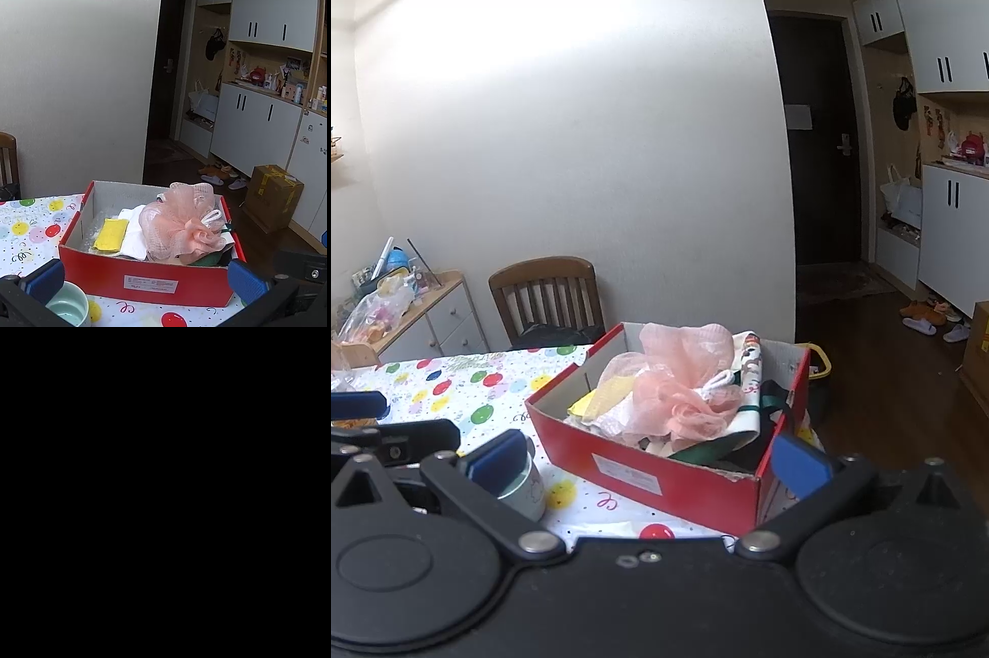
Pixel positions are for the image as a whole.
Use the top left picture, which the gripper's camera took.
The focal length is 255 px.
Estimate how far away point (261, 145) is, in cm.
204.4
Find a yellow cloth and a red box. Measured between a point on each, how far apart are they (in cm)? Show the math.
Yellow cloth: at (111, 234), depth: about 40.1 cm
Red box: at (149, 280), depth: about 35.9 cm
Difference in the image plane: about 8.7 cm
Depth difference = 40.1 - 35.9 = 4.2 cm
Straight-line distance = sqrt(difference in the image plane^2 + depth difference^2) = sqrt(8.7^2 + 4.2^2) = 9.7 cm
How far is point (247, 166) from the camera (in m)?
2.240
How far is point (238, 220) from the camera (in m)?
1.946
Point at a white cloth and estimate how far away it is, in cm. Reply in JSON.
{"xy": [135, 242], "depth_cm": 38.7}
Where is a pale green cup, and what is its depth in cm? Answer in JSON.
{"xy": [67, 304], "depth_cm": 34.5}
